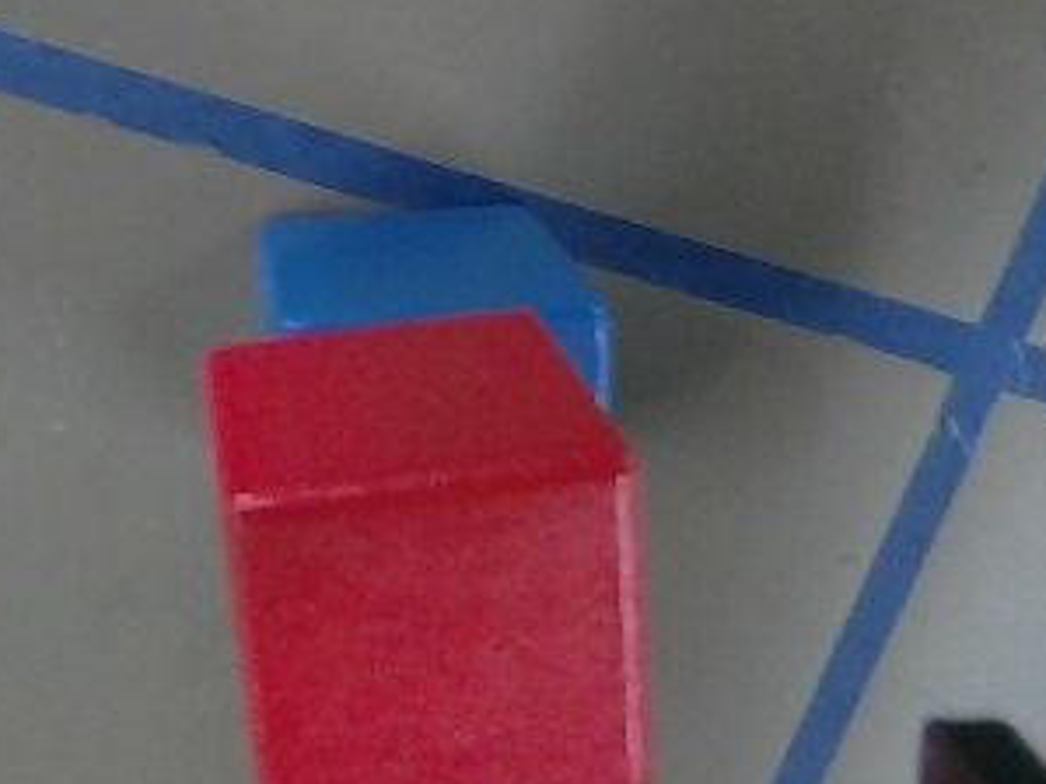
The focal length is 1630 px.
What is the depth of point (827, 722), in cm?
31.9
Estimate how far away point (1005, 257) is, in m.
0.295
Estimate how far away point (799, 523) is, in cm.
30.6
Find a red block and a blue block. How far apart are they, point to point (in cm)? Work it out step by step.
Red block: at (432, 484), depth ≈ 19.0 cm
Blue block: at (337, 267), depth ≈ 25.6 cm
Difference in the image plane ≈ 2.4 cm
Depth difference = 25.6 − 19.0 = 6.6 cm
Total distance = √(difference in the image plane² + depth difference²) = √(2.4² + 6.6²) = 7.0 cm
